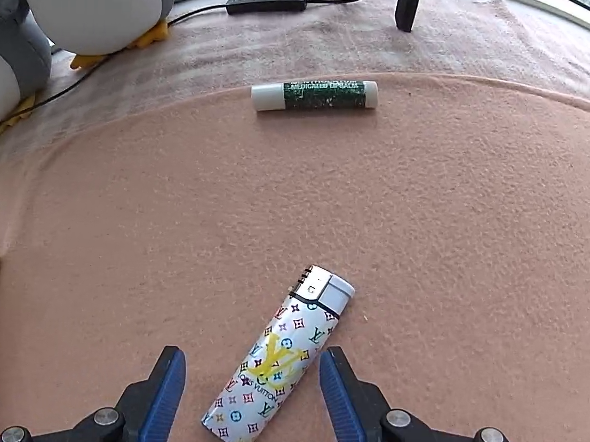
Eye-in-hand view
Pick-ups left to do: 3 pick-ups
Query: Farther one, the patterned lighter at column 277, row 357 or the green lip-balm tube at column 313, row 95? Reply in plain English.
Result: Seen from the camera, of the patterned lighter at column 277, row 357 and the green lip-balm tube at column 313, row 95 the further one is the green lip-balm tube.
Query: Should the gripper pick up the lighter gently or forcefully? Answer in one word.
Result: Gently
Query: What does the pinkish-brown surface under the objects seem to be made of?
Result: It seems to be made of a soft, fuzzy fabric.
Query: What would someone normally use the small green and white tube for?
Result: It is normally used to soothe and moisturize dry lips.
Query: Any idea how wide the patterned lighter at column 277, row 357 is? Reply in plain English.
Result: The true width of the patterned lighter at column 277, row 357 is 2.3 cm.
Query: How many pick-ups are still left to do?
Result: There are 3 pick-ups left to do.
